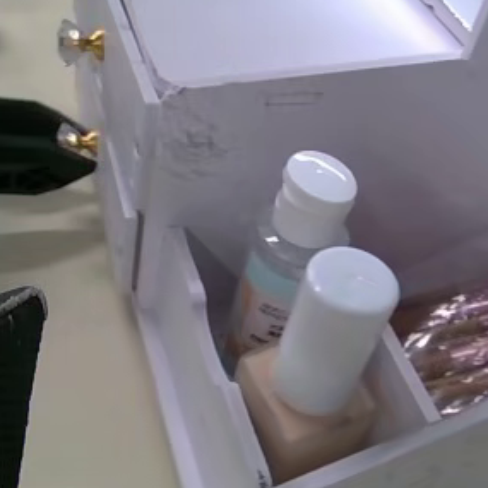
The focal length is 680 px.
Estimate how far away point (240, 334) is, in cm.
24.0
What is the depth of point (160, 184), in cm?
23.7
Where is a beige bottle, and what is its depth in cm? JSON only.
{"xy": [307, 398], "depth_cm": 18.3}
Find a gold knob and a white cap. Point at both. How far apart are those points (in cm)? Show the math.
Gold knob: pixel (74, 41), depth: about 28.0 cm
White cap: pixel (348, 293), depth: about 16.7 cm
Difference in the image plane: about 13.3 cm
Depth difference = 28.0 - 16.7 = 11.3 cm
Total distance = sqrt(difference in the image plane^2 + depth difference^2) = sqrt(13.3^2 + 11.3^2) = 17.5 cm
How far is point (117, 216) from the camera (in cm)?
27.6
